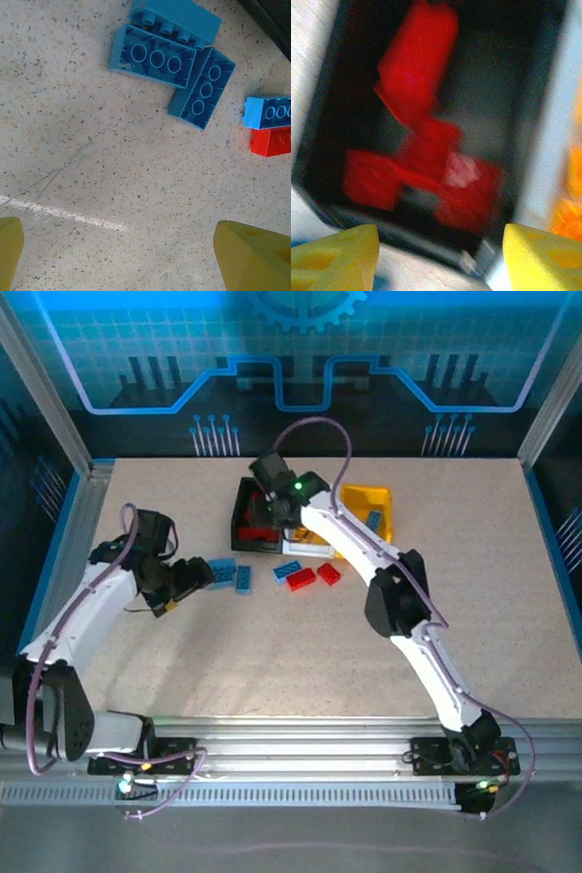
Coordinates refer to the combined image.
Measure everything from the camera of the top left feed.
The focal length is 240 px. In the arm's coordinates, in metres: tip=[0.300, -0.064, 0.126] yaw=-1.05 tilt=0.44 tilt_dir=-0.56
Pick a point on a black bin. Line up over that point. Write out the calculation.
Black bin: pixel (285, 25)
Going straight down, the gripper lands at: (65, 152)
Error right in the image ≈ 0.180 m
Error up in the image ≈ 0.101 m
Image right, in the arm's axes = (cos(yaw), sin(yaw)) = (cos(-1.05), sin(-1.05)) = (0.498, -0.867)
Image up, in the arm's axes = (-sin(yaw), cos(yaw)) = (0.867, 0.498)
Move = error right × image right + error up × image up = 0.180 × (0.498, -0.867) + 0.101 × (0.867, 0.498) = (0.177, -0.106) m
Target = tip + move = (0.300, -0.064) + (0.177, -0.106) = (0.477, -0.170) m
Length of the move = √(0.177² + (-0.106)²) = 0.206 m
Lined up before the move (within 0.02 m)? 0.206 ≥ 0.02, so no
